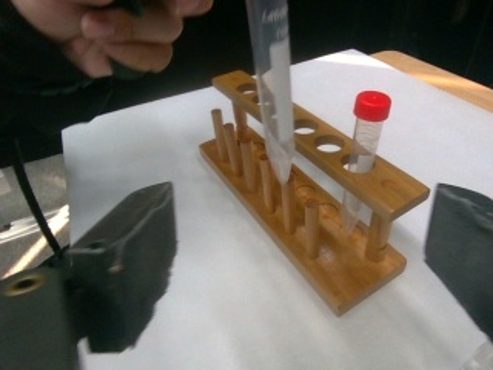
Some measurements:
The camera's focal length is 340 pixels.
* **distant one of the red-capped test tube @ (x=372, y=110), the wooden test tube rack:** The wooden test tube rack
